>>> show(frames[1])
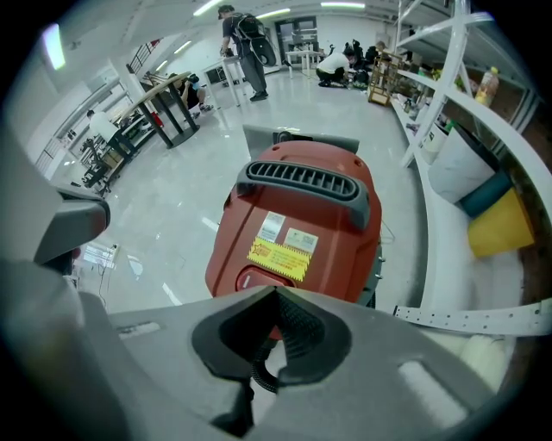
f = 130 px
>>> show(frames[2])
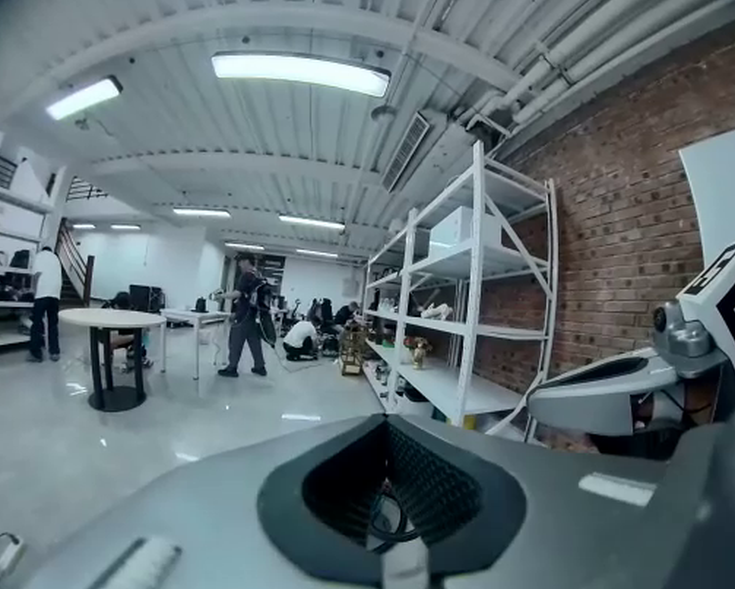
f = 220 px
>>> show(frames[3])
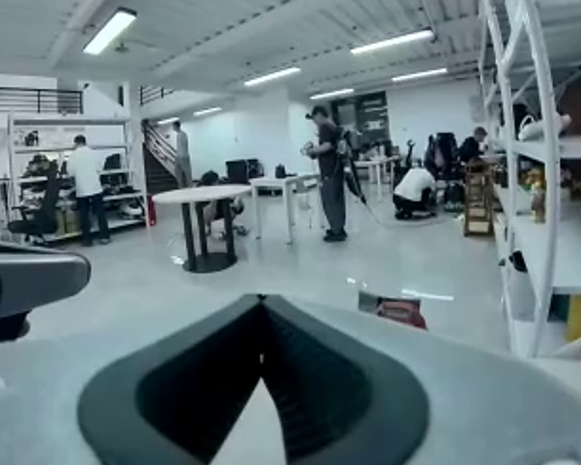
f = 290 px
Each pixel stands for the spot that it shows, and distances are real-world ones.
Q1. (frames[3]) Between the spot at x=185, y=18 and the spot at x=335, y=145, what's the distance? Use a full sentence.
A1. The distance from the spot at x=185, y=18 to the spot at x=335, y=145 is 240 centimeters.

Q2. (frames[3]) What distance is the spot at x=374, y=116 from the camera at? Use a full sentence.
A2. The image puts the spot at x=374, y=116 at a depth of 491 centimeters.

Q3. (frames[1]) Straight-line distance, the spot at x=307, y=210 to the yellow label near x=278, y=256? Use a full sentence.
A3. Measured in 3D, the distance from the spot at x=307, y=210 to the yellow label near x=278, y=256 is 6 centimeters.

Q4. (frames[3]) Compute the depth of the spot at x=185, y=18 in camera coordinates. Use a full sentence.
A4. Measured from the camera, the spot at x=185, y=18 is 265 centimeters away.

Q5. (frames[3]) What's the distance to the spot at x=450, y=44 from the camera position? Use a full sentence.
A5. From where the picture was taken, the spot at x=450, y=44 is about 384 centimeters away.

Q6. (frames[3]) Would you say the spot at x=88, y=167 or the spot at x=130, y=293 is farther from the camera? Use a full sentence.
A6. Depth comparison of the spot at x=88, y=167 and the spot at x=130, y=293: the farther is the spot at x=88, y=167.

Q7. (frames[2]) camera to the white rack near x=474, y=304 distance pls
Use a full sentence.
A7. From where the picture was taken, the white rack near x=474, y=304 is about 90 centimeters away.

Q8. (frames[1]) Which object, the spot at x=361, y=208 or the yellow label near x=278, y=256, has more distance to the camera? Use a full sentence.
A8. Given the spot at x=361, y=208 and the yellow label near x=278, y=256, the farther one from the lens is the yellow label near x=278, y=256.

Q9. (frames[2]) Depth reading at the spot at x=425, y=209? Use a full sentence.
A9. The estimated depth of the spot at x=425, y=209 from the camera is 161 centimeters.

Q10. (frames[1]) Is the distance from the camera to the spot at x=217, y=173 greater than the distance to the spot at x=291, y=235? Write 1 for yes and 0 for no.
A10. 1

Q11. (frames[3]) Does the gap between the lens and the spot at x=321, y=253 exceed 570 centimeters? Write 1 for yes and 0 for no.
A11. 0

